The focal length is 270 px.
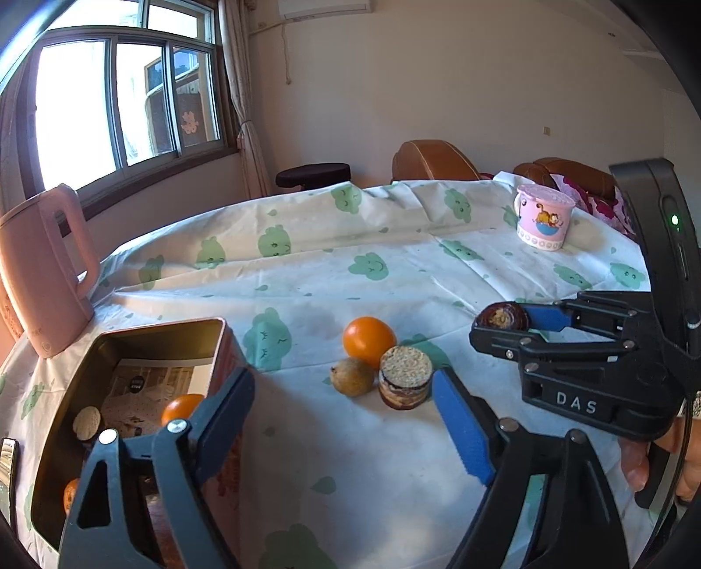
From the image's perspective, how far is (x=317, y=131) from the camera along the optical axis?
2041 millimetres

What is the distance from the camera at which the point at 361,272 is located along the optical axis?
0.296 metres

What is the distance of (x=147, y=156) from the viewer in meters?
1.089

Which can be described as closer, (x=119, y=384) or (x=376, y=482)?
(x=376, y=482)

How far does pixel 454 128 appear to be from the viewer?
1.882m

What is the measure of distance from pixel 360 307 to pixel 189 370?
0.160m

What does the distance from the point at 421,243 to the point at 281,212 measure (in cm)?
19.6

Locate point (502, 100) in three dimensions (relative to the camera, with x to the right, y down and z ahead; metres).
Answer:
(1.453, -1.813, 1.604)

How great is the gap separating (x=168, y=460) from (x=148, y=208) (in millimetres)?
1498

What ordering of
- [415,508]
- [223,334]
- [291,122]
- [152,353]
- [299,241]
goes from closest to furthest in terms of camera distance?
[415,508], [223,334], [152,353], [299,241], [291,122]

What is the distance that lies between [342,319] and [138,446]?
0.613 feet

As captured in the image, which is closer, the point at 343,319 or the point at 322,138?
the point at 343,319

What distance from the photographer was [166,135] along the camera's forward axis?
1.194m

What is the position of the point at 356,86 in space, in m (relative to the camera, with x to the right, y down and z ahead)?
(0.119, -1.834, 1.759)

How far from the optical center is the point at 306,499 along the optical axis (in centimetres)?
11.4

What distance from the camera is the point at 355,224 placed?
0.353 meters

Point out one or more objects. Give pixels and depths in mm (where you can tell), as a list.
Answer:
- phone [8, 460]
- orange [182, 407]: 133 mm
- pink tin [221, 346]: 154 mm

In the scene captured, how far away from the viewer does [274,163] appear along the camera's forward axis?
2224mm
